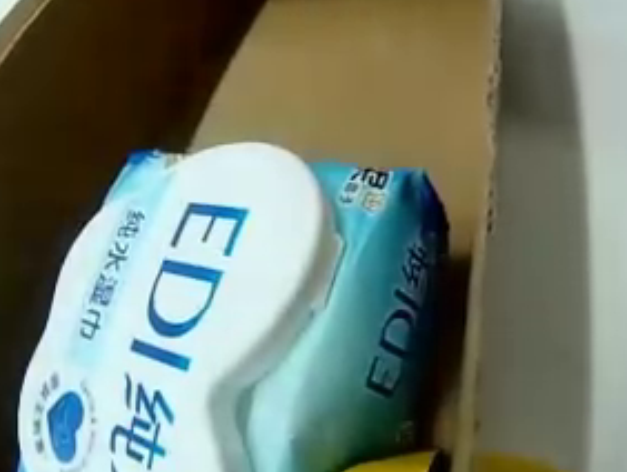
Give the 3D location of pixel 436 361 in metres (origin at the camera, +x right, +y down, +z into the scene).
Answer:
(0.034, 0.035, 0.125)

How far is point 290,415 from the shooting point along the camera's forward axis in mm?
83

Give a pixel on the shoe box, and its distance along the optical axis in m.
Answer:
(334, 70), 0.196 m

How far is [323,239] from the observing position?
92mm

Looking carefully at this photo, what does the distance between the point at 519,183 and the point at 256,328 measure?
10.6 cm

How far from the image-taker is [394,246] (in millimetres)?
101

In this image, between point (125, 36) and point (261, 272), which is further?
point (125, 36)

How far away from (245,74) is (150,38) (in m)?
0.050

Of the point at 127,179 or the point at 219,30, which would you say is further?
the point at 219,30

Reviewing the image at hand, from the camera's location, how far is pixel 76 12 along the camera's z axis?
0.499 feet

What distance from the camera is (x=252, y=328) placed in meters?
0.085

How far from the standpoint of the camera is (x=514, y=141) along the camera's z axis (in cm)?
15.4

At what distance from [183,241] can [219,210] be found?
10mm

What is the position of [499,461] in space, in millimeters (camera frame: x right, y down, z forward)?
(36, 47, 84)

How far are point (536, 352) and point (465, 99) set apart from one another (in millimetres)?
99

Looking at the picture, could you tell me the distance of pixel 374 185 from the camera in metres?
0.105

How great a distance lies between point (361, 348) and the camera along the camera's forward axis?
93 millimetres

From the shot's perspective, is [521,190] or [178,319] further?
[521,190]
